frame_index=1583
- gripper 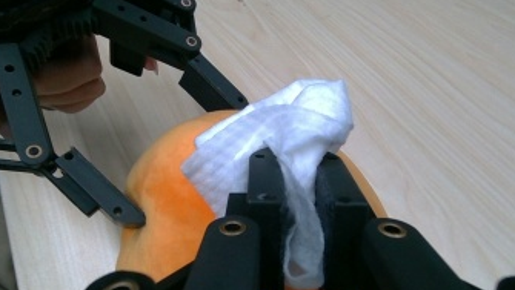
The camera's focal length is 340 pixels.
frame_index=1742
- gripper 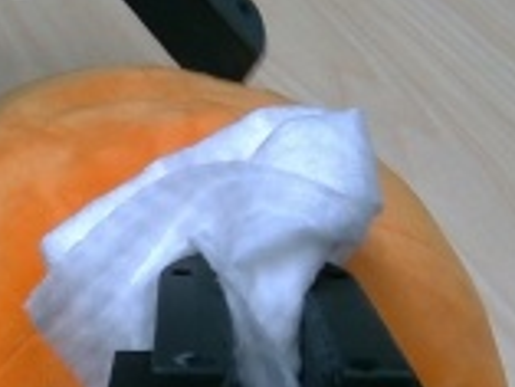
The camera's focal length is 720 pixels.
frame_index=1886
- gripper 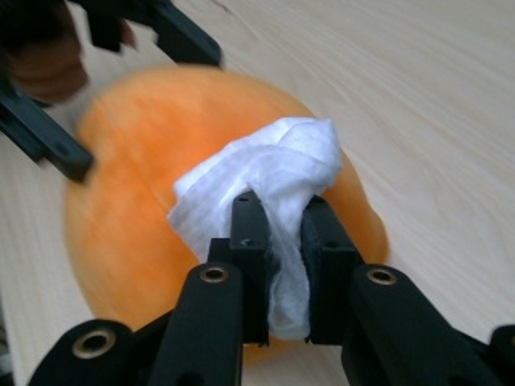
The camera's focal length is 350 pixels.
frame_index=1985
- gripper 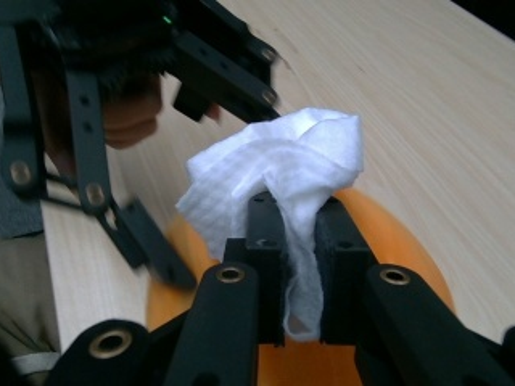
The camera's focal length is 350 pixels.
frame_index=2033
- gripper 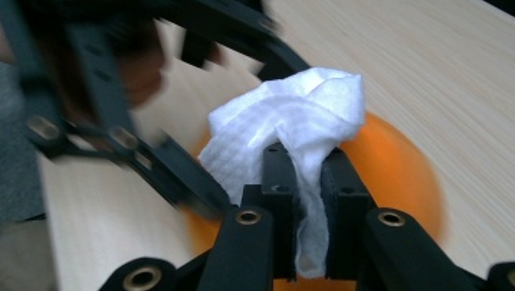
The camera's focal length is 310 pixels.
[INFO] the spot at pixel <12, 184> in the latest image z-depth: 100 cm.
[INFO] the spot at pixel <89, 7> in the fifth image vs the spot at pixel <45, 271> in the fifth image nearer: The spot at pixel <89, 7> in the fifth image.
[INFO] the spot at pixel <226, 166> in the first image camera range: 9 cm.
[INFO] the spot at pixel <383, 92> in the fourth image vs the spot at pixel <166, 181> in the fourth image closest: The spot at pixel <166, 181> in the fourth image.
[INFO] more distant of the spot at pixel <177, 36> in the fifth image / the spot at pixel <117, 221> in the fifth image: The spot at pixel <177, 36> in the fifth image.
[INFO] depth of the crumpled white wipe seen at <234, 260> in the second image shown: 9 cm.
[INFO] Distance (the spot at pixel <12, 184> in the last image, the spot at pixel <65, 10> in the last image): 113 cm.
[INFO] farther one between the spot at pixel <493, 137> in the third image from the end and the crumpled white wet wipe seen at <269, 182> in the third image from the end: The spot at pixel <493, 137> in the third image from the end.
